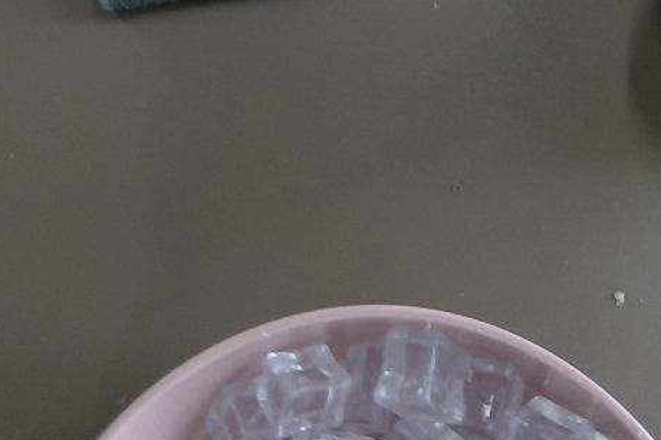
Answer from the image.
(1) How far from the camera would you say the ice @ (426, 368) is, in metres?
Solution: I'd say 0.202 metres.
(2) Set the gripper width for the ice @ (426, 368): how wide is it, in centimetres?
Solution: Maybe 2.5 centimetres.
